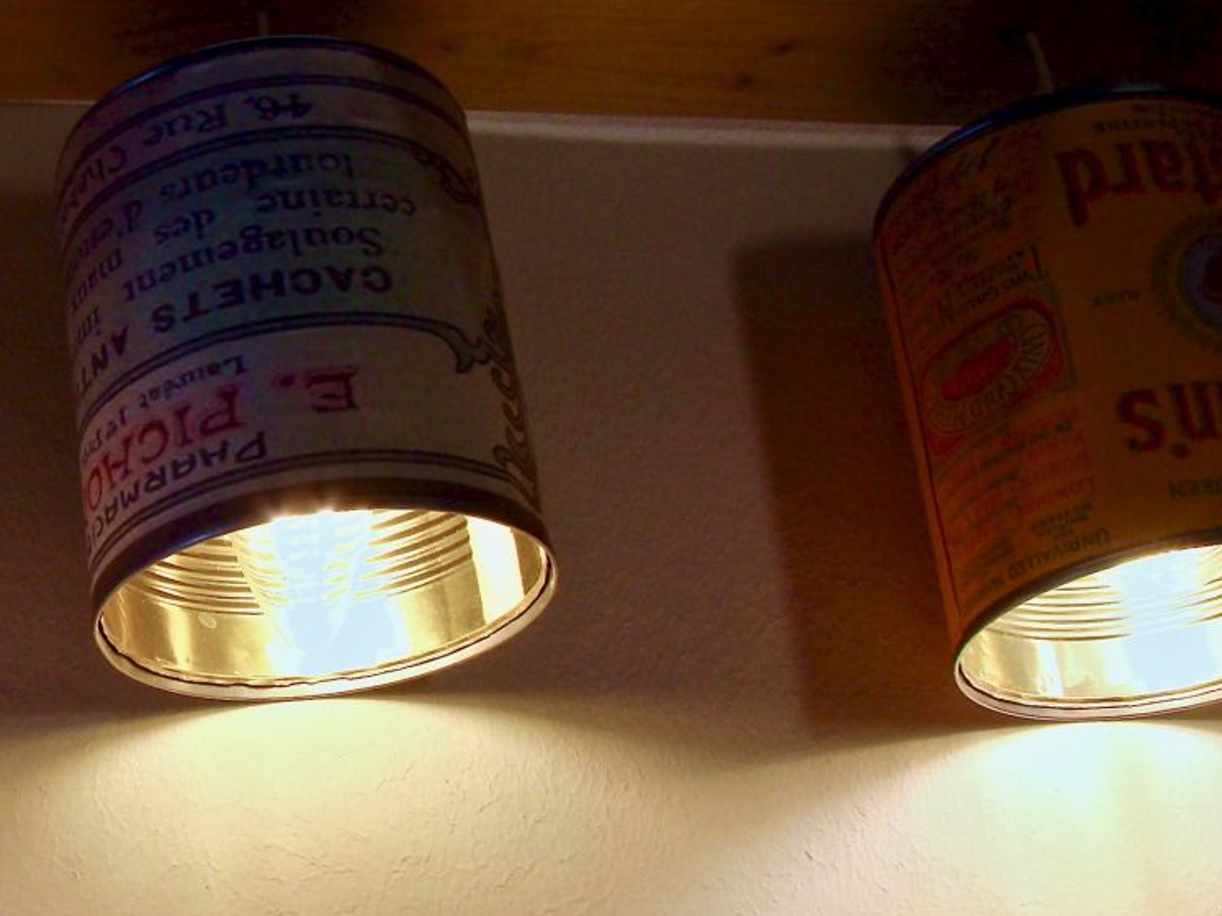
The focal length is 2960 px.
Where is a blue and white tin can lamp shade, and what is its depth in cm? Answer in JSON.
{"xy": [295, 375], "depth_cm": 93.6}
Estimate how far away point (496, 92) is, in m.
1.162
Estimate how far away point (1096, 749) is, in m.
1.059
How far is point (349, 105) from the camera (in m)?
1.001
